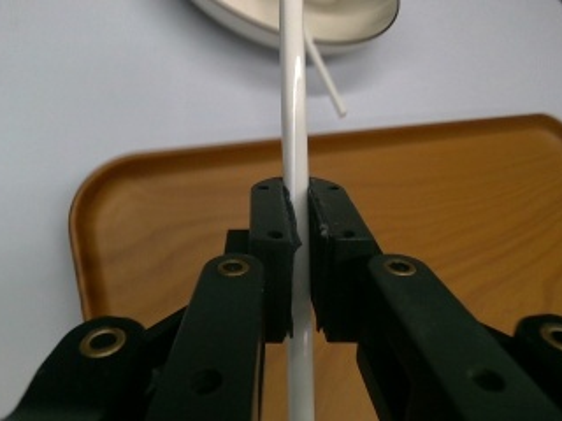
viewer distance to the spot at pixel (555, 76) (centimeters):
38.8
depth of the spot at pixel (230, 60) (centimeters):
23.0
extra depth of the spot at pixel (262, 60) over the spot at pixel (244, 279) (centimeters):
16.9
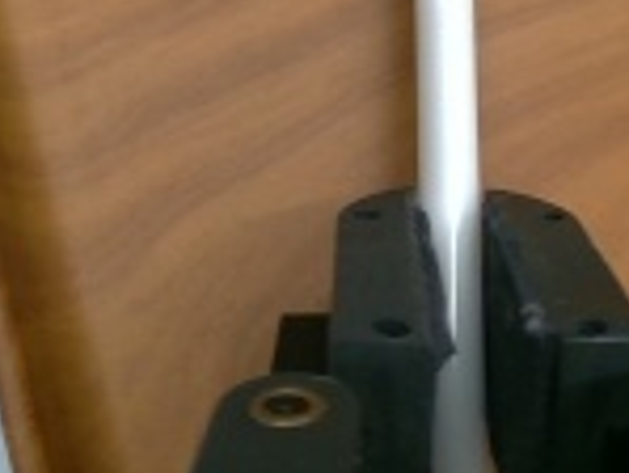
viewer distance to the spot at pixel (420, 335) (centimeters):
7.7
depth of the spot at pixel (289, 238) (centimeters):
11.2
